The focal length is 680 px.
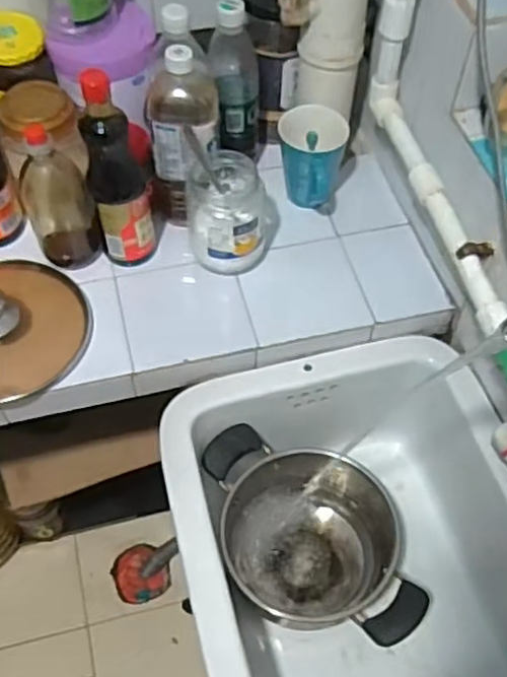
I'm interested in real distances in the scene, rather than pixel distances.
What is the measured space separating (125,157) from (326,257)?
0.29 meters

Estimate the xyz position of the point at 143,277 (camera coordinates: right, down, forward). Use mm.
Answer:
(-139, -73, 903)

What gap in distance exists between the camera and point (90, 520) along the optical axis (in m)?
1.40

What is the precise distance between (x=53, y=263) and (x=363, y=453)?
19.70 inches

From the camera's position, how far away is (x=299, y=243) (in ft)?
3.05

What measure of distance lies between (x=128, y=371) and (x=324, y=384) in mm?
240

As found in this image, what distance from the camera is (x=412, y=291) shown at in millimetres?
886

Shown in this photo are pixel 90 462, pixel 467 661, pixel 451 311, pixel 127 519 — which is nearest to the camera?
pixel 467 661

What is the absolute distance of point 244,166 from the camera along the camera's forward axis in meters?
0.85

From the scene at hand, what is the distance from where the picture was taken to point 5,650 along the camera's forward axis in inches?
50.09

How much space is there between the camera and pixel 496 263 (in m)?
0.76

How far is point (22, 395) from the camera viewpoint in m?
0.79

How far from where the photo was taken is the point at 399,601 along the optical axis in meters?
0.72

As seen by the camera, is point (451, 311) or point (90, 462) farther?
point (90, 462)

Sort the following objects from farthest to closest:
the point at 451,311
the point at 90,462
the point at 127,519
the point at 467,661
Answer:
the point at 127,519
the point at 90,462
the point at 451,311
the point at 467,661

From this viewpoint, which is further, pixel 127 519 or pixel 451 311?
pixel 127 519

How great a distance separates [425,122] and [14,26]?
1.658 feet

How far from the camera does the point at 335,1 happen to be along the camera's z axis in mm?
832

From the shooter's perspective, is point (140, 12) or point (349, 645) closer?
point (349, 645)

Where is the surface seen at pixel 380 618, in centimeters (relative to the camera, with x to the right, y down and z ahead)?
(14.1, 31.0, 71.8)

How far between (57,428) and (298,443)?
393 millimetres

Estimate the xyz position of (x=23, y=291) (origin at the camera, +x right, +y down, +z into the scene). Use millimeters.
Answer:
(-283, -53, 878)

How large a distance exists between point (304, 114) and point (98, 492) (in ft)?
2.90
